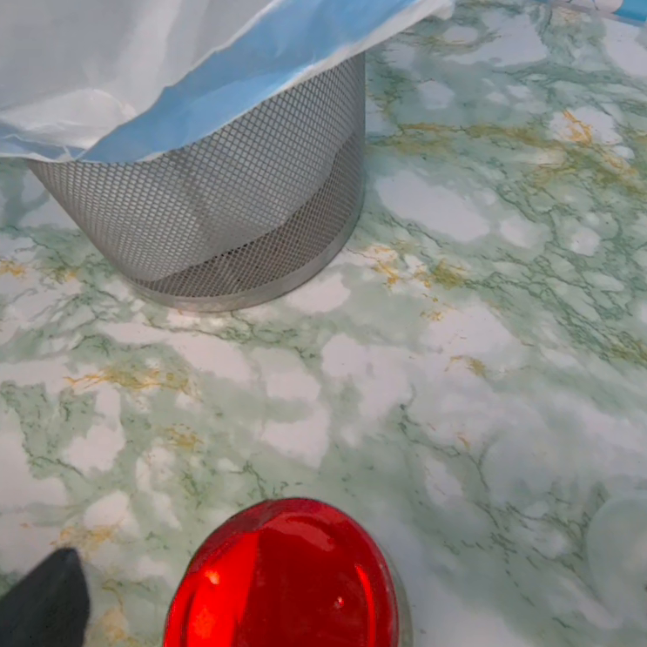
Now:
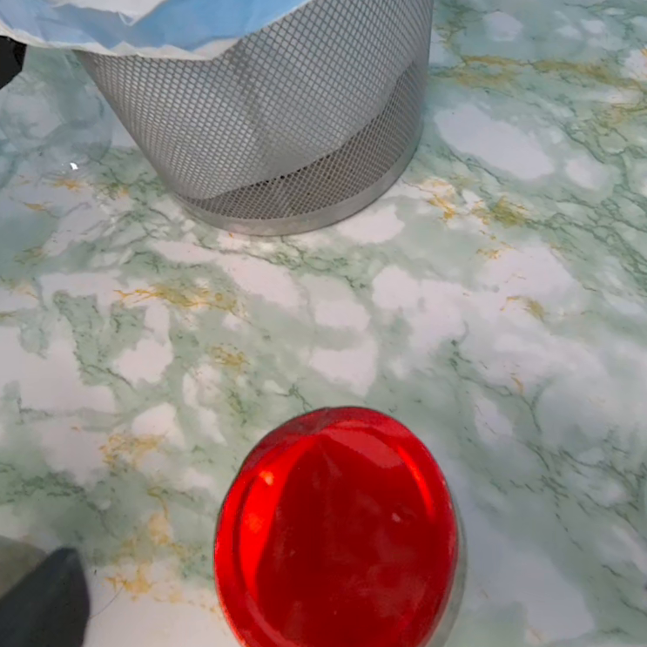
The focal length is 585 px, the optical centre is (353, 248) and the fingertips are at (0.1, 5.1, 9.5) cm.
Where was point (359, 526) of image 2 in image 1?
[302, 618]
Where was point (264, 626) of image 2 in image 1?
out of view
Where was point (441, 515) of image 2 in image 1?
[380, 599]
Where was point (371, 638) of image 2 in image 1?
out of view
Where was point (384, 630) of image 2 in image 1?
out of view
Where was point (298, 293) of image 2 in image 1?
[249, 368]
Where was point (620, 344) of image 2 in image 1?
[558, 396]
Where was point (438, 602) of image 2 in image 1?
out of view
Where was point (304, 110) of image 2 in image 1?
[245, 196]
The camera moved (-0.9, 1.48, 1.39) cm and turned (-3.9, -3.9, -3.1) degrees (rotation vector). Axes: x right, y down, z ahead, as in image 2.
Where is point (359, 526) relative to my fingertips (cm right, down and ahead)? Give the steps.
In image 1: (302, 618)
Lens distortion: small, but non-square pixels can throw off triangulation
Depth ≈ 14.8 cm
Right of the camera ≈ 0.2 cm
Down from the camera ≈ 6.6 cm
From the fingertips = (right, down, depth) - fingertips = (0.2, 6.6, 14.8) - (0.1, 5.1, 9.5) = (0.1, 1.5, 5.3) cm
Between the fingers? no
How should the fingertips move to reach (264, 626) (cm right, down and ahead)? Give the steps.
In image 1: out of view, so can't triangulate
Depth ≈ 13.9 cm
Right of the camera ≈ -2.1 cm
Down from the camera ≈ 8.4 cm
From the fingertips = (right, down, depth) - fingertips = (-2.1, 8.4, 13.9) - (0.1, 5.1, 9.5) = (-2.2, 3.3, 4.4) cm
Between the fingers? no
